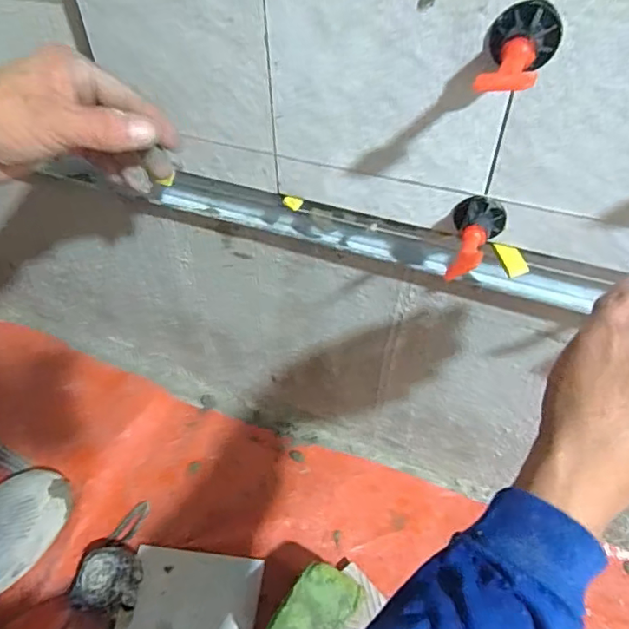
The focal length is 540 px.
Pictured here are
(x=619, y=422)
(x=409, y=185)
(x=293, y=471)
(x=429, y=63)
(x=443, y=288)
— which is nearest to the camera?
(x=619, y=422)

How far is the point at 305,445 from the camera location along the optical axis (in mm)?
697

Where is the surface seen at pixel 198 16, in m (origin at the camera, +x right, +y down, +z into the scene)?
(-0.075, -0.189, 0.347)

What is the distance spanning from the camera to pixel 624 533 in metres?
0.58

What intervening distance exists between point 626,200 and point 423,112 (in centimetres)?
12.6

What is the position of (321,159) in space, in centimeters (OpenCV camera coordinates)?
(0.4, -10.8, 38.3)

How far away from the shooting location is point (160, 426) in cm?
71.0

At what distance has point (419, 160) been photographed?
0.35 metres

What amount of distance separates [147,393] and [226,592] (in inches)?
11.60

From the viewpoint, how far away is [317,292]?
1.714ft

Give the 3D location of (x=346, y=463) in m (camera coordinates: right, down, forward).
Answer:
(0.039, 0.191, 0.678)

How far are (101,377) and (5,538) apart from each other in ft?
0.82

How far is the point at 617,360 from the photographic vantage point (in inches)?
9.30

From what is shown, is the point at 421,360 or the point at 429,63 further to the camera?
the point at 421,360

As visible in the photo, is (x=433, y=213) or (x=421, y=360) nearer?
(x=433, y=213)

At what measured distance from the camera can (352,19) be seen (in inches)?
12.24

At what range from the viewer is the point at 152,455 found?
2.250 feet

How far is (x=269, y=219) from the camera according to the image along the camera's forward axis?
0.47 metres

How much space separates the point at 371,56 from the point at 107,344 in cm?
63.2

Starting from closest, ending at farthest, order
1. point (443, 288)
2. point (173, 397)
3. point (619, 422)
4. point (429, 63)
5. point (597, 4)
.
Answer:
point (619, 422) < point (597, 4) < point (429, 63) < point (443, 288) < point (173, 397)

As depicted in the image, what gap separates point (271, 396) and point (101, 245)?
11.22 inches

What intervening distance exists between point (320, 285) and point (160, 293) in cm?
22.9

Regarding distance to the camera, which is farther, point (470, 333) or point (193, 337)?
point (193, 337)
